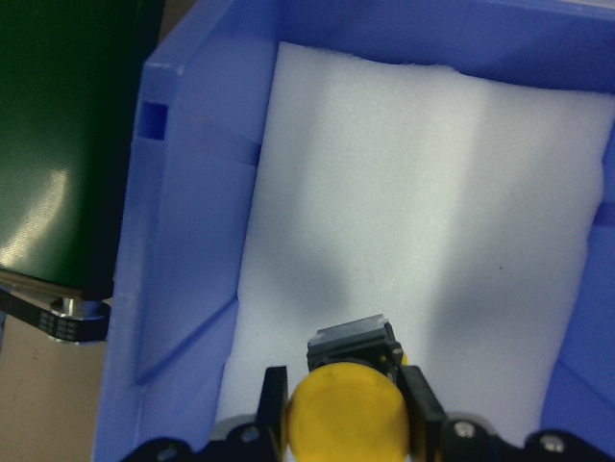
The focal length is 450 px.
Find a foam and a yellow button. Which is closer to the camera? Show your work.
Foam: at (428, 196), depth ≈ 21.9 cm
Yellow button: at (347, 409), depth ≈ 13.8 cm
Depths: 13.8 < 21.9
Closer to the camera: yellow button
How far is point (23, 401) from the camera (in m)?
0.291
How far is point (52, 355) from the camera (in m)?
0.286
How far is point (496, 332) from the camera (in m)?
0.219
